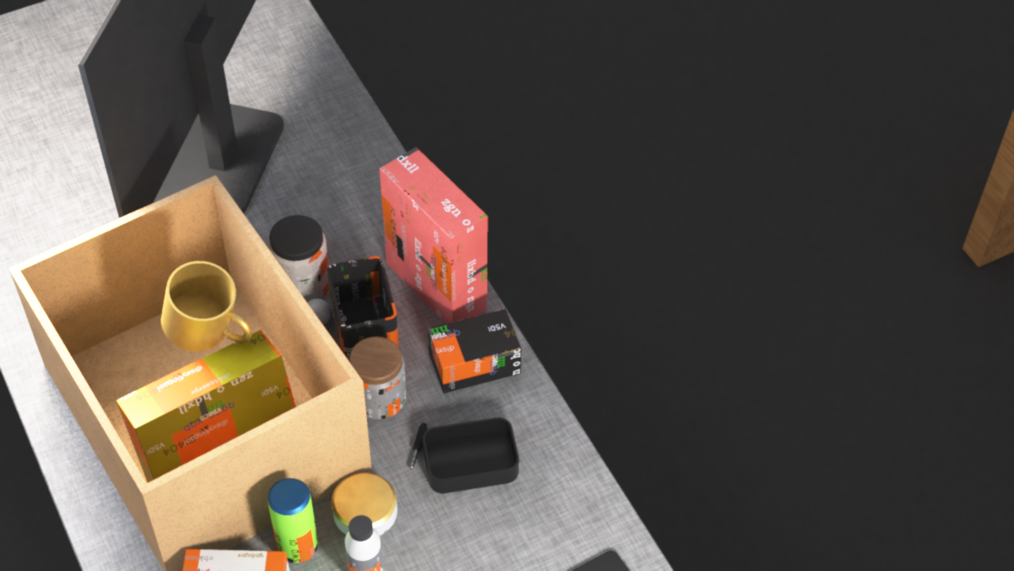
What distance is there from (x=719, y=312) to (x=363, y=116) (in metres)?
1.183

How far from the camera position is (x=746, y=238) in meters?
3.684

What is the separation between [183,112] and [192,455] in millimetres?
529

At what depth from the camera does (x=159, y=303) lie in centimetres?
238.8

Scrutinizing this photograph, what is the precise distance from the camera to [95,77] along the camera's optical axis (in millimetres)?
2083

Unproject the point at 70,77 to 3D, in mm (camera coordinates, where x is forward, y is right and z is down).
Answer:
(2692, -701, -334)

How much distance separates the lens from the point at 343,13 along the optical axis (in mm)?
4095

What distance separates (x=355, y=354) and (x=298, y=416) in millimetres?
216

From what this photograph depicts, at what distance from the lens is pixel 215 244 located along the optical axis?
7.763ft

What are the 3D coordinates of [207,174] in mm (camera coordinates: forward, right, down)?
(2558, -457, -169)

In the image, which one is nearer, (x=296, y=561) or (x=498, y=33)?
(x=296, y=561)

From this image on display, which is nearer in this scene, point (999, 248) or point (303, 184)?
point (303, 184)

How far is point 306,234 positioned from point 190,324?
11.00 inches

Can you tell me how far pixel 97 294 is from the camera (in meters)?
2.298

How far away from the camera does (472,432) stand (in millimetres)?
2285

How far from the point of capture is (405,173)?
2297 millimetres

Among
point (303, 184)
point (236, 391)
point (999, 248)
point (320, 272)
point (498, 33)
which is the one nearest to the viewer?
point (236, 391)

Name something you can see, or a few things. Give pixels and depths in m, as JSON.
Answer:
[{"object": "bin", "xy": [361, 302], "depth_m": 2.424}, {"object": "plug", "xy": [417, 444], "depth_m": 2.269}]
